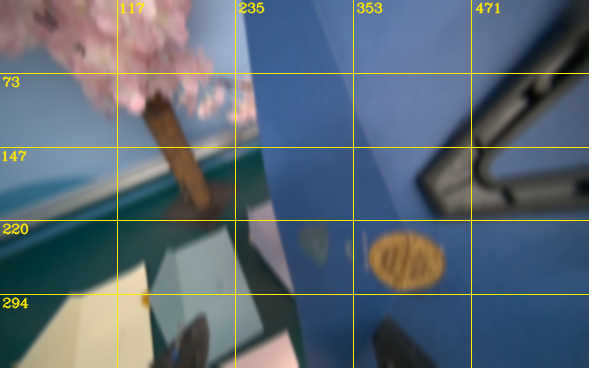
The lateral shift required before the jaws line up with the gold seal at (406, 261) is 3.9 centimetres right.
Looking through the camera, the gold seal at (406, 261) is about 7.0 centimetres away.
